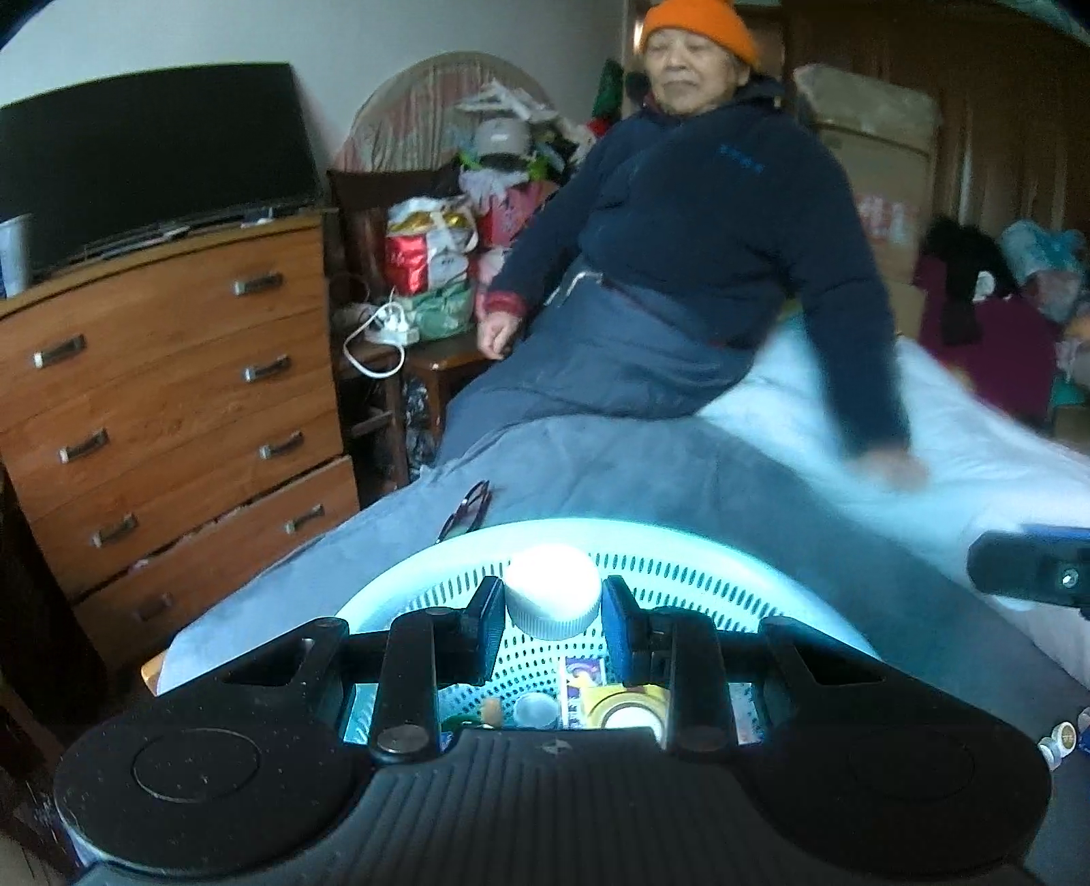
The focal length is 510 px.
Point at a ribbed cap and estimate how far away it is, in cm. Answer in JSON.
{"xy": [551, 596], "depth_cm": 14.7}
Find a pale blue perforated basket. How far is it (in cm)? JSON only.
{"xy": [680, 538], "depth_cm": 39.6}
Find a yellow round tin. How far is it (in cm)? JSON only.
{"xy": [624, 713], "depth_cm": 26.5}
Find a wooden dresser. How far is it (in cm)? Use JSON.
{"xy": [170, 382], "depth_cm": 77.8}
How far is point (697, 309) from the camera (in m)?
0.736
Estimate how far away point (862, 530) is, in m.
0.609
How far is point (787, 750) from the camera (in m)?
0.052
